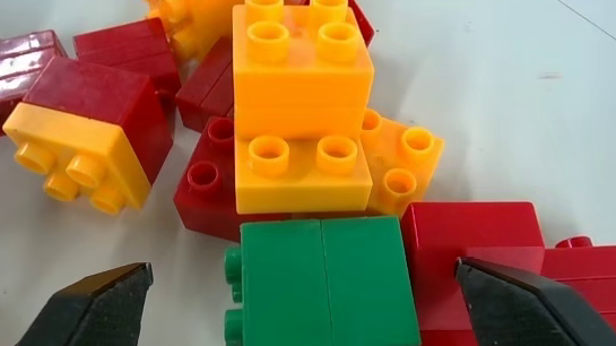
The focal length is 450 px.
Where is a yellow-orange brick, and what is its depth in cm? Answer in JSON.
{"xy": [402, 154], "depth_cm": 12.3}
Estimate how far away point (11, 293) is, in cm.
12.4
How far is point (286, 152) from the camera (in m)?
0.103
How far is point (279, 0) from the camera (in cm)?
11.2
